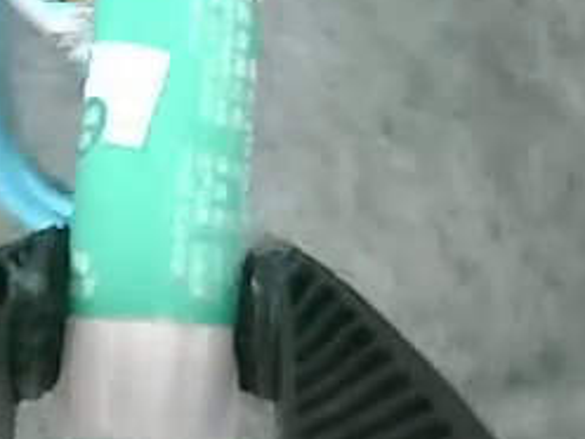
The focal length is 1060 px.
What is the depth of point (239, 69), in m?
0.127
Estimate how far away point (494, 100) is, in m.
0.286
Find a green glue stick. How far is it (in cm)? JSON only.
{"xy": [166, 138], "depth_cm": 12.0}
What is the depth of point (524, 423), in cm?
29.6
